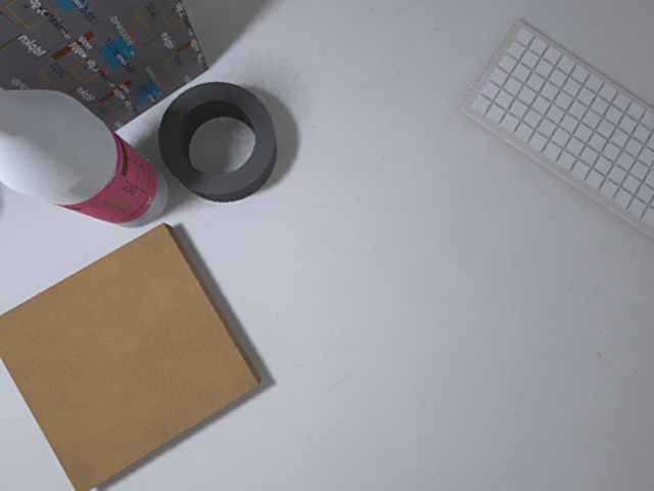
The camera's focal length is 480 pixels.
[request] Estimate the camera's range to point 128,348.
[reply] 475 mm.
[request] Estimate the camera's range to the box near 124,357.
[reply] 474 mm.
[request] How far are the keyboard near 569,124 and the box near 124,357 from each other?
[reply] 536 mm.
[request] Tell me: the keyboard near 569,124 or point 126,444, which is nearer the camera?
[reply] Point 126,444.
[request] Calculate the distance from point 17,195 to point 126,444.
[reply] 283 mm.
